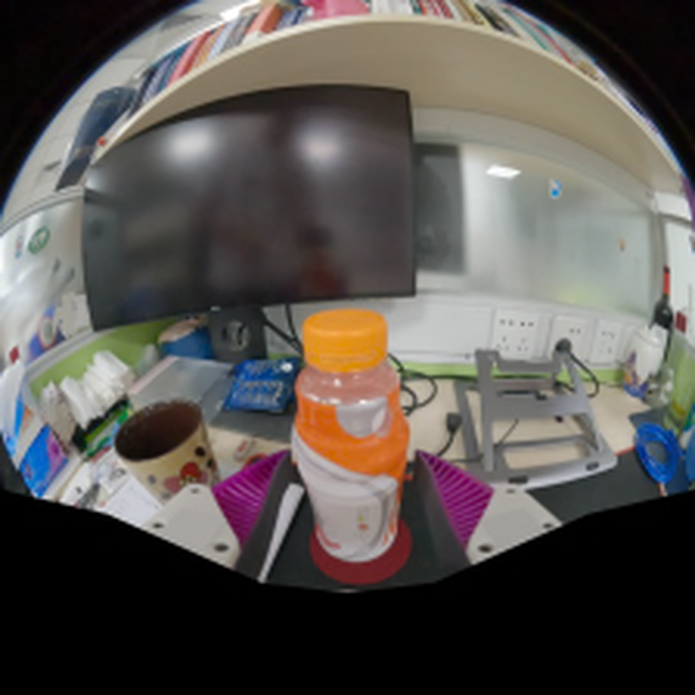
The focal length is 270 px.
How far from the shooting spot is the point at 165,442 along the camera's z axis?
0.205m

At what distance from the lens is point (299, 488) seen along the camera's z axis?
0.244 metres

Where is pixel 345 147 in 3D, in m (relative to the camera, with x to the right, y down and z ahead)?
(-0.004, -0.253, 0.276)

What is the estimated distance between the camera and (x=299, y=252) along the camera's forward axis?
329 mm

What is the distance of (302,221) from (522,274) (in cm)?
35.9

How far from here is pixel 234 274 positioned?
0.329 meters

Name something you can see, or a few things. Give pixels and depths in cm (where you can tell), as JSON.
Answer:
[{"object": "wide black monitor", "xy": [255, 203], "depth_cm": 29.4}, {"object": "white desk", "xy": [529, 507]}, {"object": "grey metal rack", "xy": [541, 414], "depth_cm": 26.7}, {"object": "lit window", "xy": [560, 212]}]

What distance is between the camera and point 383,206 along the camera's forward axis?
1.029ft

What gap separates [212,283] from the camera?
1.080 feet

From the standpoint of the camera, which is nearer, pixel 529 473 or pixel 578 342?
pixel 529 473

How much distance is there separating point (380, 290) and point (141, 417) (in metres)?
0.322

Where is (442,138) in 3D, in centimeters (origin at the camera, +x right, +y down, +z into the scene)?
(14.8, -33.2, 31.5)

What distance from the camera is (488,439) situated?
0.909ft

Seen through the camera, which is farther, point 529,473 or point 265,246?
point 265,246

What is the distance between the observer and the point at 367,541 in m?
0.131

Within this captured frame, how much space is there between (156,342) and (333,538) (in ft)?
1.733

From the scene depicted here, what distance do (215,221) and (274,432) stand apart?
287 mm

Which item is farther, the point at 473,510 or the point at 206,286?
the point at 206,286
